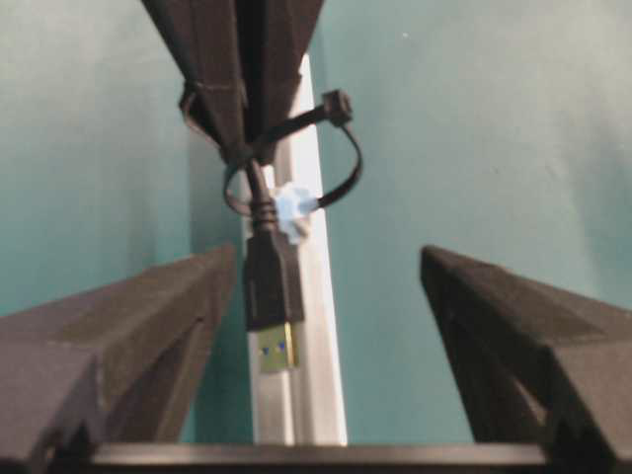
Between the silver aluminium frame bar seen at (314, 375) and the spot at (35, 135), the distance is 152 millimetres.
For the silver aluminium frame bar seen at (314, 375) versus the spot at (399, 269), closer to the camera is the silver aluminium frame bar seen at (314, 375).
Going straight from the spot at (266, 205) to the spot at (399, 269) covers 85 millimetres.
The spot at (87, 178) has a depth from the camera of 254 millimetres.
The real-world distance between the spot at (87, 178) and the spot at (363, 255) is approximately 116 millimetres.
In camera coordinates, the spot at (35, 135) has a depth of 259 millimetres.
The spot at (532, 308) is at a depth of 97 millimetres.
As far as I can tell, the spot at (363, 255) is 253 millimetres from the camera.
